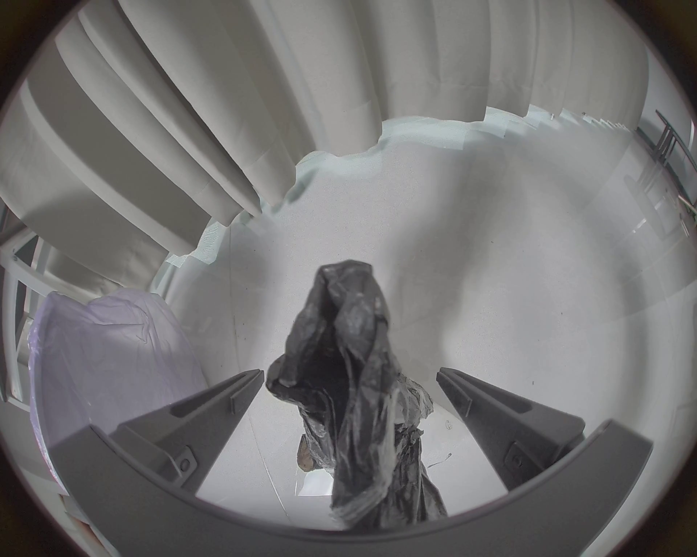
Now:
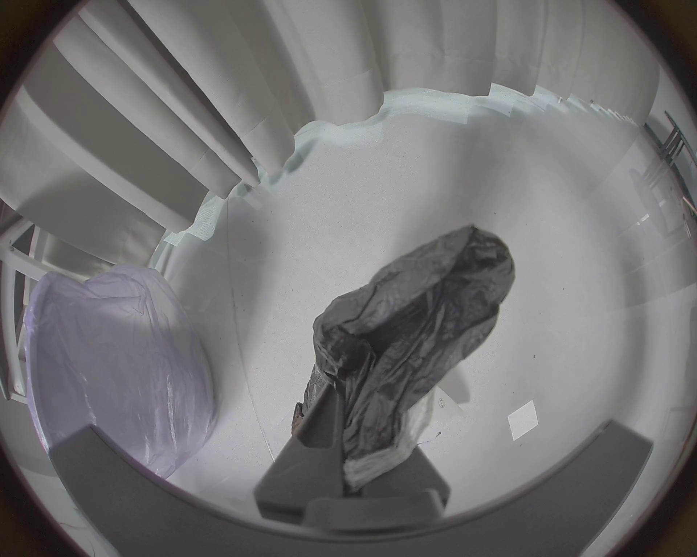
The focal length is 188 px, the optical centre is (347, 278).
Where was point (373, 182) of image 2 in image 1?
[371, 213]
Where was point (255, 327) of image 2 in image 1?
[256, 356]
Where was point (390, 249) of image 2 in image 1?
[388, 281]
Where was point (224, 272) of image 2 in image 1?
[226, 299]
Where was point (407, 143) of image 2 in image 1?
[404, 173]
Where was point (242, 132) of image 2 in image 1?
[245, 164]
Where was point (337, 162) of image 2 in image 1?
[337, 193]
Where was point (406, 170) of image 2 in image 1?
[403, 200]
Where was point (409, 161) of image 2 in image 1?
[407, 191]
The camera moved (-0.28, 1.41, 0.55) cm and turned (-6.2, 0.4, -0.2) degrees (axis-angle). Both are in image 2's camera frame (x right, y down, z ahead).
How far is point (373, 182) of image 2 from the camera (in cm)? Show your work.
Match in image 1: (371, 213)
Lens distortion: too large to triangulate
Estimated depth ~ 25.6 cm
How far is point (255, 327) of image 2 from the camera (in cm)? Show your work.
Match in image 1: (256, 356)
Lens distortion: too large to triangulate
Estimated depth ~ 23.4 cm
